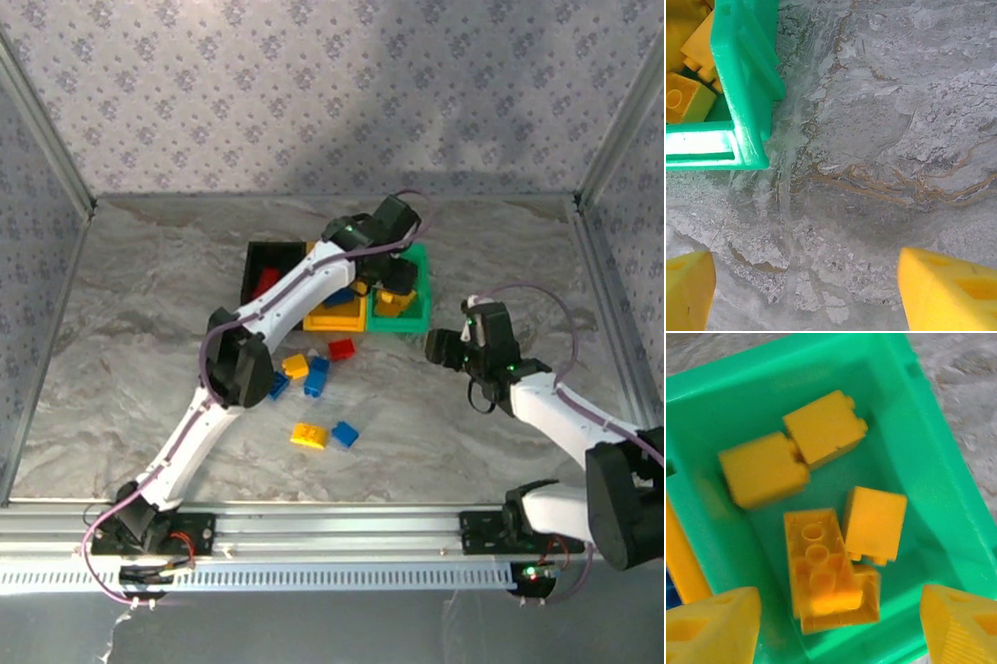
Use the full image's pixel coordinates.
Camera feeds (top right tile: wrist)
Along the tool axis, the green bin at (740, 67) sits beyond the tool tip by 2 in.
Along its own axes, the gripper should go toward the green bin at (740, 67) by 1 in left and 2 in up.
